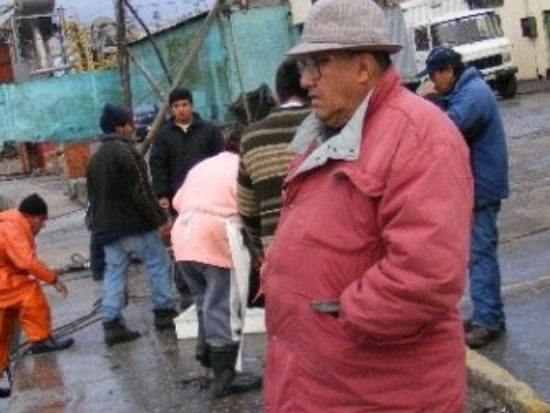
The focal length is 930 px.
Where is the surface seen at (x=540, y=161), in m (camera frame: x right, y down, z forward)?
(3.73, -0.63, 13.23)

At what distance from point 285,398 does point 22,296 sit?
5.15 metres

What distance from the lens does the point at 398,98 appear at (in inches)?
96.9

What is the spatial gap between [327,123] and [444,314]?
64 cm

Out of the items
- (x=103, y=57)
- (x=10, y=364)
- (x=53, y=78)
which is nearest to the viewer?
(x=10, y=364)

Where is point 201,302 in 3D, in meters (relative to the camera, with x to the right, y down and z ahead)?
(-0.47, 0.61, 5.92)

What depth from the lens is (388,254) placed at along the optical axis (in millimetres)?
2288

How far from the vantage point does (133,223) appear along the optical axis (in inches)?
278

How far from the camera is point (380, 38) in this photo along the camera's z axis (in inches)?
98.5

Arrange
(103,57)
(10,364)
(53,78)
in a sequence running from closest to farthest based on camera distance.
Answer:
(10,364) → (53,78) → (103,57)

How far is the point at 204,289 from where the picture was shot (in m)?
5.89

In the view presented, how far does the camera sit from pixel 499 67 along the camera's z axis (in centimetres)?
2407

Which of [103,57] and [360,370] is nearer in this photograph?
[360,370]

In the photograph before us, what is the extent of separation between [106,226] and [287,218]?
4613 mm

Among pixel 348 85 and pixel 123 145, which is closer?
pixel 348 85

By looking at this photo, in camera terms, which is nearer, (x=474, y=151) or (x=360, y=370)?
(x=360, y=370)

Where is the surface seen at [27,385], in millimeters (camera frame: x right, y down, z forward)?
(-1799, 1299, 6718)

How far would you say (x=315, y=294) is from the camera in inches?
97.0

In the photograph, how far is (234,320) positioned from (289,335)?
307 centimetres

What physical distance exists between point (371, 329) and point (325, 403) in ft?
1.06

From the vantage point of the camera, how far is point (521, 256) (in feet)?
27.0

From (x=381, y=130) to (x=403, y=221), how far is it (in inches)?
10.6

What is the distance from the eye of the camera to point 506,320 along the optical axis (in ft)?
20.9
